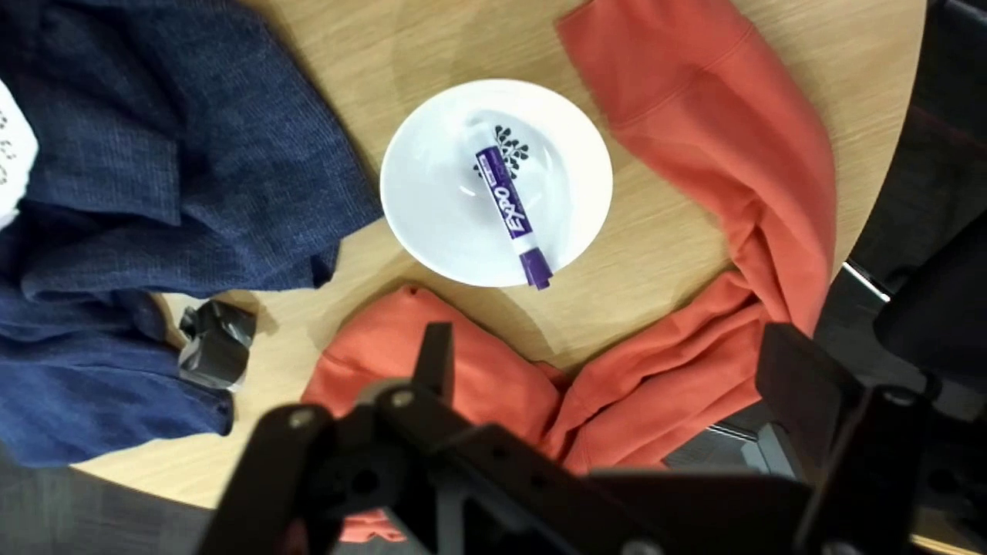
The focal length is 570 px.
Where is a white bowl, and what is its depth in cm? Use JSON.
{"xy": [440, 209], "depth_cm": 41.1}
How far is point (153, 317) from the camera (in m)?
0.493
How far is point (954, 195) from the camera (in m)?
1.310
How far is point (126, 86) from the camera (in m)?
0.348
